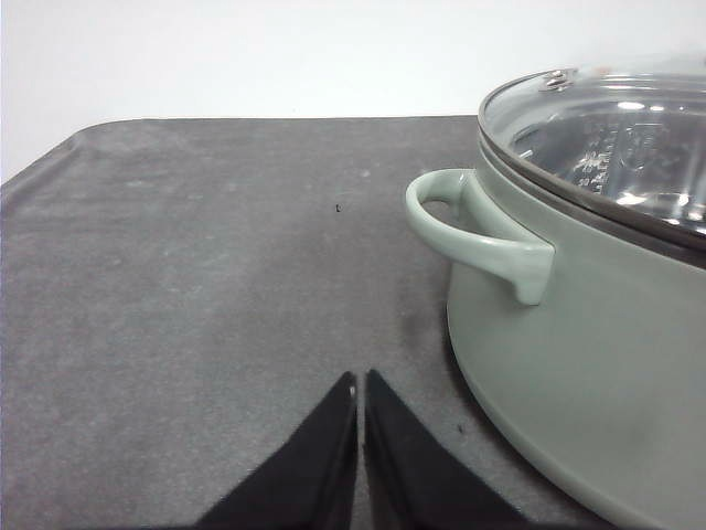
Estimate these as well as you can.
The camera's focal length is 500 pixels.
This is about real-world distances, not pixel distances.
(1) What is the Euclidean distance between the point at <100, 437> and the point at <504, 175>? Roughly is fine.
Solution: The real-world distance between the point at <100, 437> and the point at <504, 175> is approximately 24 cm.
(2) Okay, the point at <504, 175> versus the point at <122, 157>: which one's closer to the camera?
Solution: Depth-wise, of the point at <504, 175> and the point at <122, 157>, the nearer is the point at <504, 175>.
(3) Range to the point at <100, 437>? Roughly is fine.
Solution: Along the camera's viewing axis, the point at <100, 437> is 26 cm out.
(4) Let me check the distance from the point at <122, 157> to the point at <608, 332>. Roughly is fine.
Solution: A straight line from the point at <122, 157> to the point at <608, 332> would be 59 cm long.
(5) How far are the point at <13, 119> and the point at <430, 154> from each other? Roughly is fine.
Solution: As the crow flies, the point at <13, 119> to the point at <430, 154> is 59 cm.
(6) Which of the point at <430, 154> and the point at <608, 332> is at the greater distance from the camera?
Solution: Of the point at <430, 154> and the point at <608, 332>, the one with the larger depth is the point at <430, 154>.
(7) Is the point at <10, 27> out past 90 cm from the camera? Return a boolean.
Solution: False
